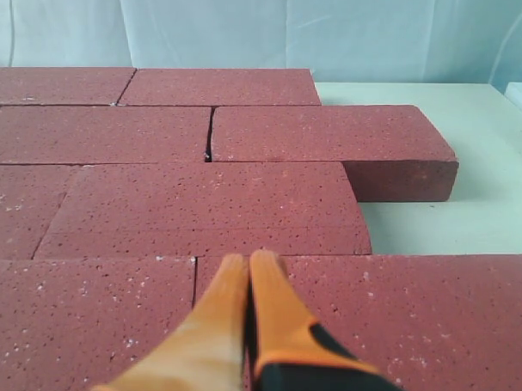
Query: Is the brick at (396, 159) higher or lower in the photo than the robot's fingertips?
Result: The brick at (396, 159) is higher in the photo.
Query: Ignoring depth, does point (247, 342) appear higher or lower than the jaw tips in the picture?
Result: In the picture, point (247, 342) appears lower than the jaw tips.
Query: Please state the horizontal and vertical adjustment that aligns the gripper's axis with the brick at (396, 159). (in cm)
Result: Move 13.7 cm to the right and 5.5 cm down.
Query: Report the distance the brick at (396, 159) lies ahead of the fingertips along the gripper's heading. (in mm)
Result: That'd be 272 mm.
